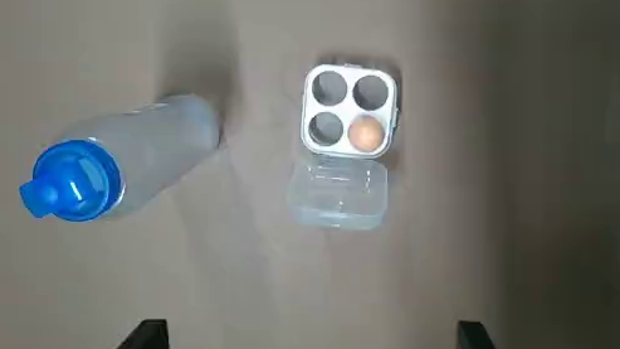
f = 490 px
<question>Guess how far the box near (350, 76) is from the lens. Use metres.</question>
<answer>The camera is 0.551 m from the box near (350, 76).</answer>
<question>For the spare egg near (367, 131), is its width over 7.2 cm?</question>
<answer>no</answer>
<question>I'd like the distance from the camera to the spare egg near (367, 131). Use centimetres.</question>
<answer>The depth is 54.8 cm.</answer>
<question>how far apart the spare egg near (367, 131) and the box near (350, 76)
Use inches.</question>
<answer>Looks like 2.6 in.</answer>
